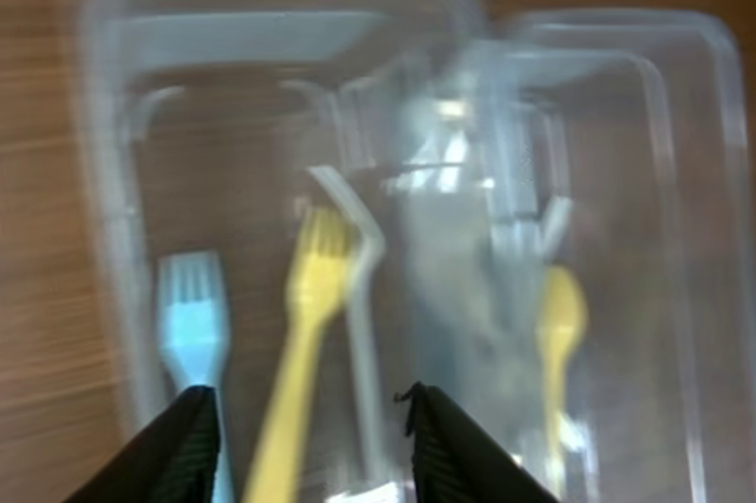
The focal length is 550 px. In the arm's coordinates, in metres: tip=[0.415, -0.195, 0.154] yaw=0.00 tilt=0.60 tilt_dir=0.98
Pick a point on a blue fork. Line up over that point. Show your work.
Blue fork: at (193, 316)
Spot straight below the gripper: (189, 302)
Offset right in the picture ≈ 0.001 m
Offset up in the picture ≈ -0.006 m
Picture right, in the arm's axes = (cos(yaw), sin(yaw)) = (cos(0.00), sin(0.00)) = (1.000, 0.000)
Picture up, in the arm's axes = (-sin(yaw), cos(yaw)) = (0.000, 1.000)
Move = offset right * picture right + offset up * picture up = 0.001 * (1.000, 0.000) + (-0.006) * (0.000, 1.000) = (0.001, -0.006) m
New position = tip + move = (0.415, -0.195) + (0.001, -0.006) = (0.416, -0.201) m
Distance to move = sqrt(0.001^2 + (-0.006)^2) = 0.006 m
Lined up before the move (within 0.02 m)? 0.006 < 0.02, so yes
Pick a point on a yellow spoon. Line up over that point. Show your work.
Yellow spoon: at (562, 321)
Spot straight below the gripper: (189, 302)
Offset right in the picture ≈ 0.204 m
Offset up in the picture ≈ -0.016 m
Picture right, in the arm's axes = (cos(yaw), sin(yaw)) = (cos(0.00), sin(0.00)) = (1.000, 0.000)
Picture up, in the arm's axes = (-sin(yaw), cos(yaw)) = (0.000, 1.000)
Move = offset right * picture right + offset up * picture up = 0.204 * (1.000, 0.000) + (-0.016) * (0.000, 1.000) = (0.204, -0.016) m
New position = tip + move = (0.415, -0.195) + (0.204, -0.016) = (0.619, -0.211) m
Distance to move = sqrt(0.204^2 + (-0.016)^2) = 0.205 m
Lined up before the move (within 0.02 m)? 0.205 >= 0.02, so no
